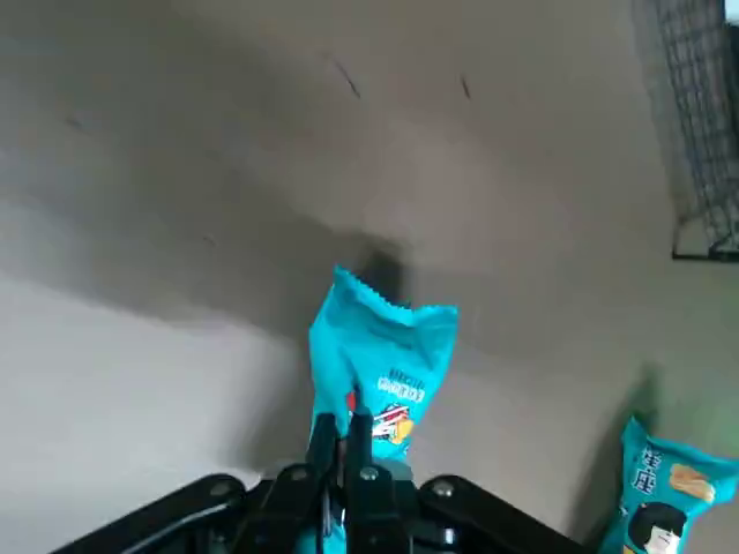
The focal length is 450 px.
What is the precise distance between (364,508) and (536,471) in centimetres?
19.3

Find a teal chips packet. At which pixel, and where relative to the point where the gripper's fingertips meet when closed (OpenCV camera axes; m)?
[388, 345], offset (0.015, -0.031, 0.001)

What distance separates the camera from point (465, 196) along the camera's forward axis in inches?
8.23

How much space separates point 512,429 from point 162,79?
0.744 feet

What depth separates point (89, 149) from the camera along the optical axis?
0.149 metres

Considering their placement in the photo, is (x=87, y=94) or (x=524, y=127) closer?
(x=87, y=94)

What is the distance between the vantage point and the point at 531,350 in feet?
0.774

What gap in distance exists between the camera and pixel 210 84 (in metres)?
0.161

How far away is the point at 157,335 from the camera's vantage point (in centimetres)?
16.4

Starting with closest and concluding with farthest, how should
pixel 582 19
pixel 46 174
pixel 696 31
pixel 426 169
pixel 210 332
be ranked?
pixel 46 174 < pixel 210 332 < pixel 426 169 < pixel 582 19 < pixel 696 31

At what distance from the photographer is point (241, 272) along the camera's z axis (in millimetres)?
173

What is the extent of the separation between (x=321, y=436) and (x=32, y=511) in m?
0.111

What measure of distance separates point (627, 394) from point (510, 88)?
19.4cm

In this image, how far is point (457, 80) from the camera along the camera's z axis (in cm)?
20.0

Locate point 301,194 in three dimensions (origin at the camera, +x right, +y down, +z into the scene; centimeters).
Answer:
(-2.8, -3.4, 17.9)

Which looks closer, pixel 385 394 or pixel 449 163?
pixel 385 394

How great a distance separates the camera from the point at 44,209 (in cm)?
14.6

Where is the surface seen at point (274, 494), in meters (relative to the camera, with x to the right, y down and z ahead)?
(-0.022, 0.049, 0.100)
